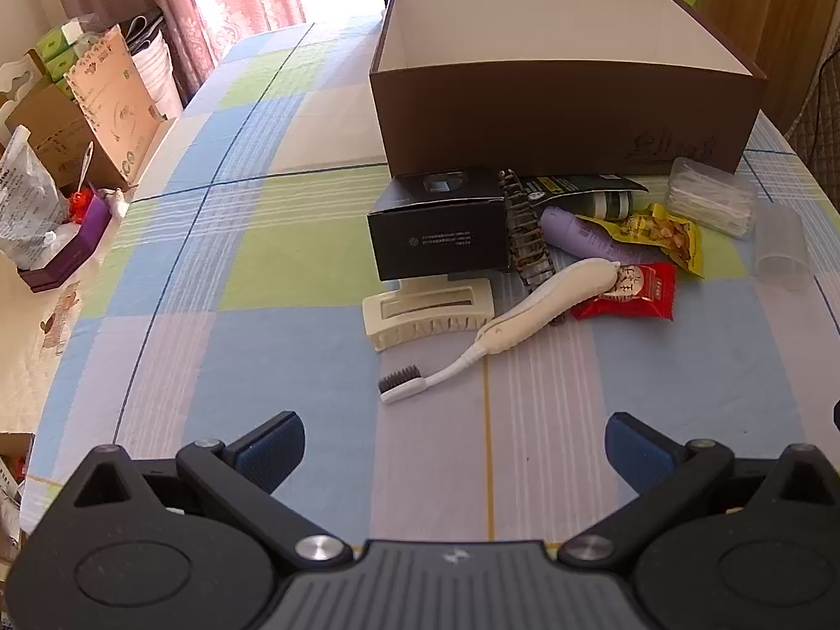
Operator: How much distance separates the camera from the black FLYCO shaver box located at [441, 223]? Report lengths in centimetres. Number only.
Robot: 27
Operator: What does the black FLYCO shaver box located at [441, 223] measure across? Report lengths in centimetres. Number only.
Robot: 8
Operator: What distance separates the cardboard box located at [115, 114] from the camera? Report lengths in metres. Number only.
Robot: 0.98
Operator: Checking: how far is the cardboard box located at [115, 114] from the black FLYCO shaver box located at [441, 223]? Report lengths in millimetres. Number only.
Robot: 1311
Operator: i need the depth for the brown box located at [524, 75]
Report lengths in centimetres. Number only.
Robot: 32
